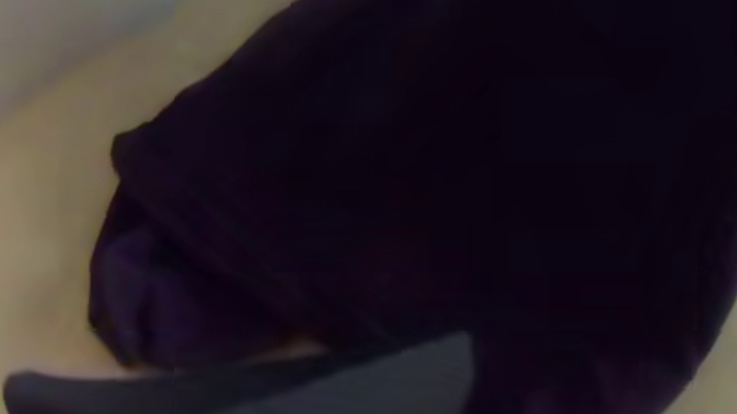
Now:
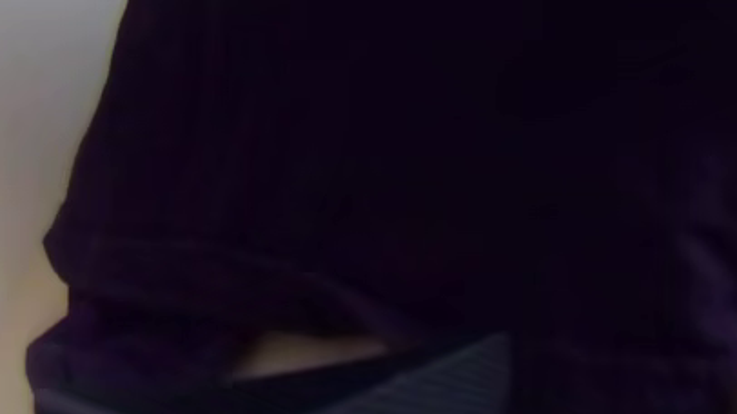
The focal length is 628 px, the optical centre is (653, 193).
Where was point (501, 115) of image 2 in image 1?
[586, 261]
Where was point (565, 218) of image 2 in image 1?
[605, 334]
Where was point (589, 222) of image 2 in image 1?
[618, 341]
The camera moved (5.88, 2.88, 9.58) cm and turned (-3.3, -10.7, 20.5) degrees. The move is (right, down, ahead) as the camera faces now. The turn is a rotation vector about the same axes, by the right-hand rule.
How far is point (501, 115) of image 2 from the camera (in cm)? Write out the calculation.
In image 1: (586, 261)
Lens distortion: small
Corrected for the turn = (586, 261) rotated by (3.3, 10.7, -20.5) degrees = (723, 224)
Disparity in x = 723 - 501 = 222 px
Pixels from centre = 723 - 653 = 70 px
Depth = (focal length * move right - pixels from centre * move ahead) / disparity = (628 * 5.88 - 70 * 9.58) / 222 = (3692.64 - 670.6) / 222 = 3022.04 / 222 = 13.6 cm
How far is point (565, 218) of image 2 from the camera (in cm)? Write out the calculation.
In image 1: (605, 334)
Lens distortion: small
Corrected for the turn = (605, 334) rotated by (3.3, 10.7, -20.5) degrees = (766, 285)
Disparity in x = 766 - 565 = 201 px
Pixels from centre = 766 - 653 = 113 px
Depth = (focal length * move right - pixels from centre * move ahead) / disparity = (628 * 5.88 - 113 * 9.58) / 201 = (3692.64 - 1082.54) / 201 = 2610.1 / 201 = 13.0 cm
